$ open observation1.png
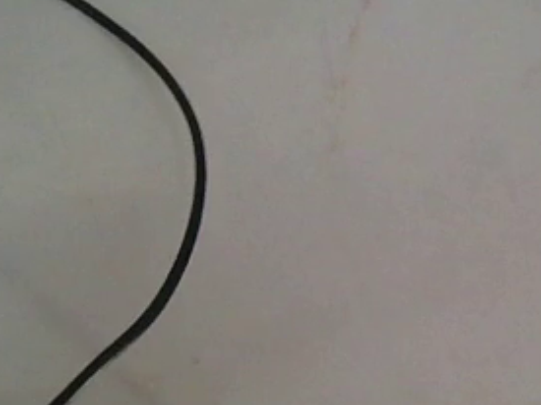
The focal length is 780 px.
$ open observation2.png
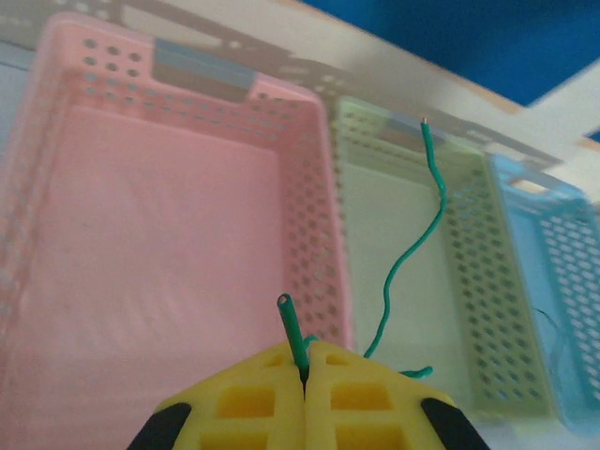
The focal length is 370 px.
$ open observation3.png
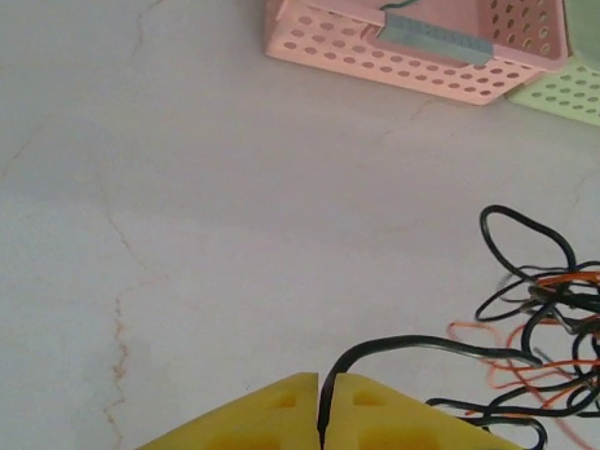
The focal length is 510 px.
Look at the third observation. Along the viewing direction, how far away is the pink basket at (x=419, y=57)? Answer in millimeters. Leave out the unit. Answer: 339
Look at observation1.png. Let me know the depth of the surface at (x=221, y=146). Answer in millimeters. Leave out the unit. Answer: 139
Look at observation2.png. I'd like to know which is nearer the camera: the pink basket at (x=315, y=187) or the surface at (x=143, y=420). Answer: surface at (x=143, y=420)
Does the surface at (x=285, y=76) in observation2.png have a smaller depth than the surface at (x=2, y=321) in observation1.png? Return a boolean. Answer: false
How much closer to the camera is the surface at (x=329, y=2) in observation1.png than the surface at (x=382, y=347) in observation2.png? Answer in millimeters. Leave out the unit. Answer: 212
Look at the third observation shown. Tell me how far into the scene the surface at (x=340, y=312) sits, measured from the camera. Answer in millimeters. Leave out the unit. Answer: 333
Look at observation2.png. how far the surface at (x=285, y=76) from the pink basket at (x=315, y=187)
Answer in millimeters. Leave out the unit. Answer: 132
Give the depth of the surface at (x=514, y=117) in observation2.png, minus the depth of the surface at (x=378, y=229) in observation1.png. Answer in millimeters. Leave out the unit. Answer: 300
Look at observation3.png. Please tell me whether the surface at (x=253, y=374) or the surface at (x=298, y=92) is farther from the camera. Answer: surface at (x=298, y=92)
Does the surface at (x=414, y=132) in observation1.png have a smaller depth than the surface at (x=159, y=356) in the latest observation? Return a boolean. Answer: true
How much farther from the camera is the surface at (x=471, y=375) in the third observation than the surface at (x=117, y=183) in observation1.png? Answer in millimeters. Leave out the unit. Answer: 216
